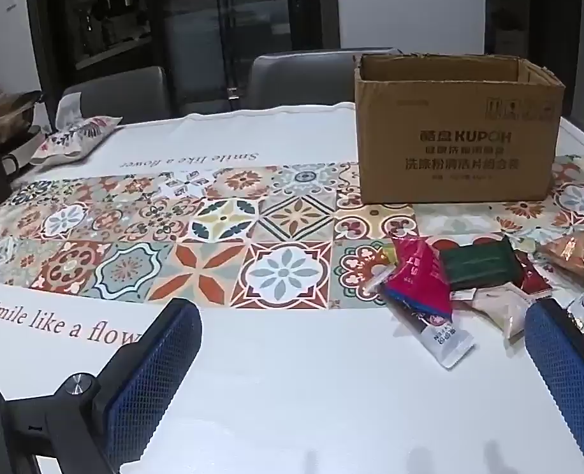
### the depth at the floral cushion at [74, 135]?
Somewhere near 28.1 in.

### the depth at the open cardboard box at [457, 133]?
Somewhere near 14.9 in.

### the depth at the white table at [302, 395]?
Somewhere near 10.6 in.

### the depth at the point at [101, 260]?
Somewhere near 17.2 in.

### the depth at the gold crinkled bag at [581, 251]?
Somewhere near 10.9 in.

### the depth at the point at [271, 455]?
Somewhere near 9.2 in.

